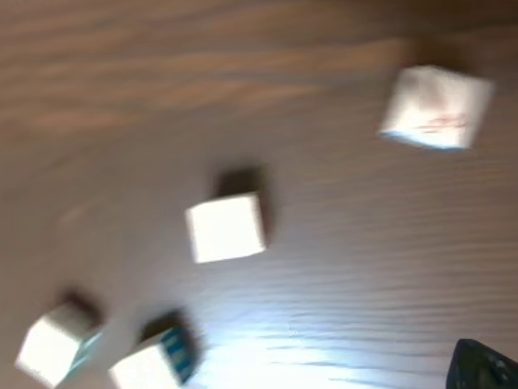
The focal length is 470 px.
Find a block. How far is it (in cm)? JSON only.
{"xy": [440, 99], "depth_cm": 20.4}
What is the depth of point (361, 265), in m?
0.248
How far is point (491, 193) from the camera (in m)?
0.228
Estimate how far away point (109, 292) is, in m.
0.290
